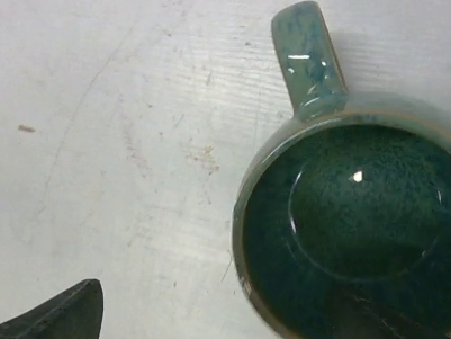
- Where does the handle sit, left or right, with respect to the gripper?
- right
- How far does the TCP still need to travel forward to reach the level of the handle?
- 7.2 centimetres
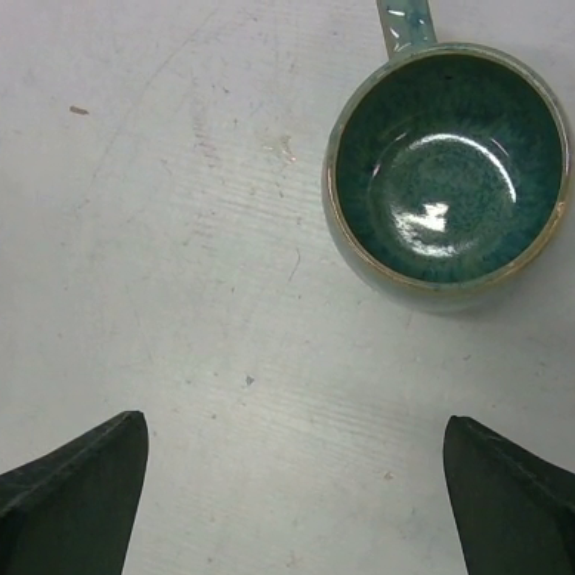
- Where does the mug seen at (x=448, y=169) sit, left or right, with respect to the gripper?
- right
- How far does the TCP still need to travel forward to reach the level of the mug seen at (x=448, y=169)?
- 17.1 centimetres
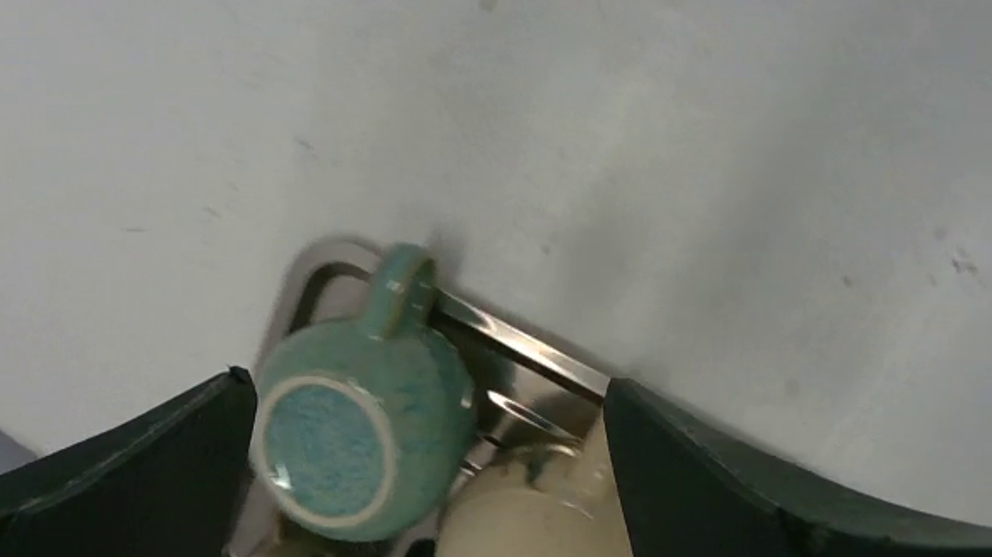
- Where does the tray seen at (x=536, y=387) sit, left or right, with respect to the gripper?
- right
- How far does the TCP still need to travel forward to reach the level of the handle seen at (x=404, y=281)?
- 13.8 centimetres
